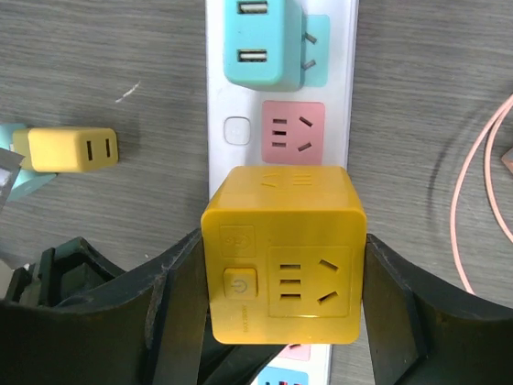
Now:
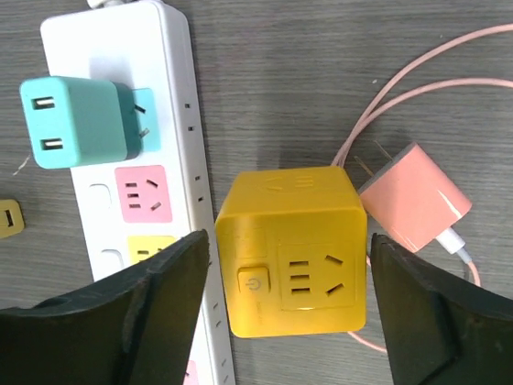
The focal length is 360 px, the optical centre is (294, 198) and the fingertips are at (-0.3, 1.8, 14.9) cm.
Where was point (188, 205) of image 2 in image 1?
[344, 149]
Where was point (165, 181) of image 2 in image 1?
[322, 121]
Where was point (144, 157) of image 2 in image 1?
[303, 91]
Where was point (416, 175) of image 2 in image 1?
out of view
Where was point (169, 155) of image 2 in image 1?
[334, 92]
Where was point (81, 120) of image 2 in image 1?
[287, 34]
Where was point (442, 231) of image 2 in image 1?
out of view
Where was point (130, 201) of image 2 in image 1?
[274, 138]
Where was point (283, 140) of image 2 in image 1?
[438, 95]
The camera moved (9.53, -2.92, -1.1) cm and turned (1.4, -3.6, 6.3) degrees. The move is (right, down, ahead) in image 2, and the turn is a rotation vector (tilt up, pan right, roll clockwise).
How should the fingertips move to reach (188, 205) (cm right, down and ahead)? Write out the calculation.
Same point in image 1: (344, 149)
Lens distortion: small
Without the rotation = (344, 149) rotated by (-1.4, 3.6, -6.3) degrees = (362, 151)
Shift in x = 362 - 188 = 174 px
Pixels from centre = 362 - 294 = 68 px
Depth = (focal length * move right - pixels from centre * move ahead) / shift = (360 * 9.53 - 68 * (-1.1)) / 174 = (3430.8 - (-74.8)) / 174 = 3505.6 / 174 = 20.1 cm
Right of the camera = (x - centre x) * depth / focal length = (188 - 294) * 20.1 / 360 = -5.9 cm
Down from the camera = (y - centre y) * depth / focal length = (205 - 198) * 20.1 / 360 = 0.4 cm
Offset = (right, down, depth) - fingertips = (-5.9, 0.4, 20.1) - (-0.3, 1.8, 14.9) = (-5.6, -1.4, 5.2) cm
Between the fingers? no
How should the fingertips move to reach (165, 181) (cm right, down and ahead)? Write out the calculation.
Same point in image 1: (322, 121)
Lens distortion: small
Without the rotation = (322, 121) rotated by (-1.4, 3.6, -6.3) degrees = (336, 126)
Shift in x = 336 - 165 = 171 px
Pixels from centre = 336 - 294 = 42 px
Depth = (focal length * move right - pixels from centre * move ahead) / shift = (360 * 9.53 - 42 * (-1.1)) / 171 = (3430.8 - (-46.2)) / 171 = 3477 / 171 = 20.3 cm
Right of the camera = (x - centre x) * depth / focal length = (165 - 294) * 20.3 / 360 = -7.3 cm
Down from the camera = (y - centre y) * depth / focal length = (181 - 198) * 20.3 / 360 = -1.0 cm
Offset = (right, down, depth) - fingertips = (-7.3, -1.0, 20.3) - (-0.3, 1.8, 14.9) = (-7.0, -2.8, 5.4) cm
Between the fingers? no
